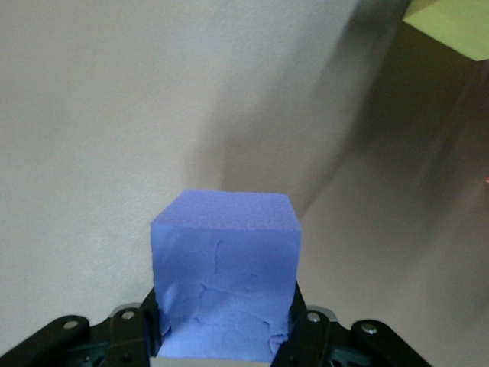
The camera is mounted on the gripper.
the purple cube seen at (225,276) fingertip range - 2.1 in
